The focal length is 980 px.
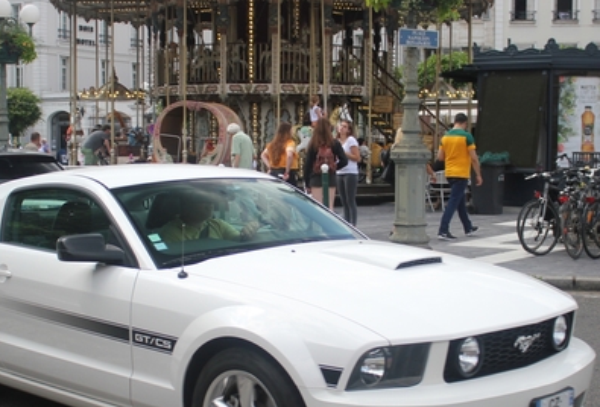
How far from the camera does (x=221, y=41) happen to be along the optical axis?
23.8 meters

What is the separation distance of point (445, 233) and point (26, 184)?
9586mm

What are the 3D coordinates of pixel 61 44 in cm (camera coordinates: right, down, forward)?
(-1675, -1114, 6914)

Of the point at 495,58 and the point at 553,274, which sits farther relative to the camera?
the point at 495,58

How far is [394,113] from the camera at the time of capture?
26063 mm

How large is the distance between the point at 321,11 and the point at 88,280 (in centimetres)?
1964

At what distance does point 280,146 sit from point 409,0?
12.7 ft

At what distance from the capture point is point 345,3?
25310mm

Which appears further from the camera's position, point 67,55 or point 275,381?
point 67,55

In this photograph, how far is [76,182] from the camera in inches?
210

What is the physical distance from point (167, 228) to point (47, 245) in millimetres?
764

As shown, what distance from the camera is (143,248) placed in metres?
4.78

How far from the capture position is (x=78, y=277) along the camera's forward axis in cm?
491

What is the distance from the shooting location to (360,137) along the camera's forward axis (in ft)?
85.1

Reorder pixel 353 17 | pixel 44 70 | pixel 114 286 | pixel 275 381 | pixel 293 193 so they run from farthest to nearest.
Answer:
pixel 44 70, pixel 353 17, pixel 293 193, pixel 114 286, pixel 275 381

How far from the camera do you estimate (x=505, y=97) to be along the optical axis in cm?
1910

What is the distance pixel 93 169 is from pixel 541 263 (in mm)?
7545

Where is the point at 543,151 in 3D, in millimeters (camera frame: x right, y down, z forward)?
(4664, -1004, 18836)

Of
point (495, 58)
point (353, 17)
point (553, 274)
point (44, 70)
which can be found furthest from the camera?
point (44, 70)

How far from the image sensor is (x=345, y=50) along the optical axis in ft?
82.8

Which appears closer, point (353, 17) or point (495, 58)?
point (495, 58)

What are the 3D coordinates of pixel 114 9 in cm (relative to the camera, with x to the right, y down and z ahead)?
(-527, -550, 2800)

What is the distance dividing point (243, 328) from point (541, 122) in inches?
612
